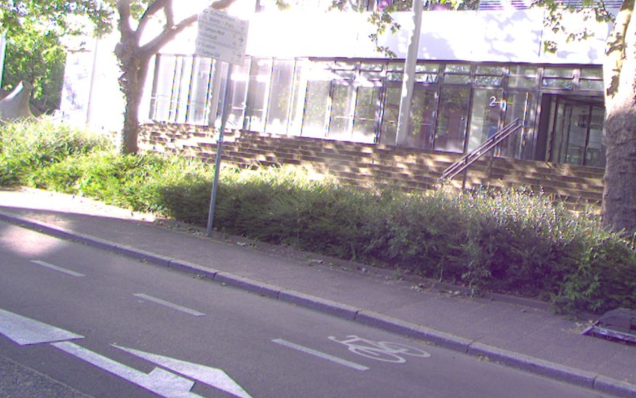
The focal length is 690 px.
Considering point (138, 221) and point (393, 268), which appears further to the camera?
point (138, 221)

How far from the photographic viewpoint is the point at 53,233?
1116cm

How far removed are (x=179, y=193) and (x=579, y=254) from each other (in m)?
7.28

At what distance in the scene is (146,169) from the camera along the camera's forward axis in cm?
1392

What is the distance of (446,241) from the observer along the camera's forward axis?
9.30 metres

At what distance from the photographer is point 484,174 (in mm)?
17213

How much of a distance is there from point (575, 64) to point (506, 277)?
553 inches

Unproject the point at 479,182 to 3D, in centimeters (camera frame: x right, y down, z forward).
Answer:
(406, -39, 1692)

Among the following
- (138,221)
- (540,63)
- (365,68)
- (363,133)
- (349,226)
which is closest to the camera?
(349,226)

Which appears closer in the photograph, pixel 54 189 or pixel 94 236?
pixel 94 236

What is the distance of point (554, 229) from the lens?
817 centimetres

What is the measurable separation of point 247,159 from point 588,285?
14.6m

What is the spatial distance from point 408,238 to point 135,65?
7.66 meters

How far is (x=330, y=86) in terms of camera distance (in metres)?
28.8

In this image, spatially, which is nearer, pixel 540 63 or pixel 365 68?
pixel 540 63

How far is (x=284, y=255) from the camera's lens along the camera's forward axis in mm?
10609

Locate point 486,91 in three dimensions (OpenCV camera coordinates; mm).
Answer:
(5958, -3676, 23781)

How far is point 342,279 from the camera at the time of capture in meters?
9.29

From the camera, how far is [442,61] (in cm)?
2387

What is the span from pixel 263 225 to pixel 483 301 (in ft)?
13.5

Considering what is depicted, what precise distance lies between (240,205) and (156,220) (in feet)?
6.00

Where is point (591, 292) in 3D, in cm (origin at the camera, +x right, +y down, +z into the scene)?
(320, 106, 775)

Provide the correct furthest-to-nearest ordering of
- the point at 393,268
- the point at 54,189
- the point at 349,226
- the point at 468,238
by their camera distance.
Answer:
the point at 54,189 → the point at 349,226 → the point at 393,268 → the point at 468,238
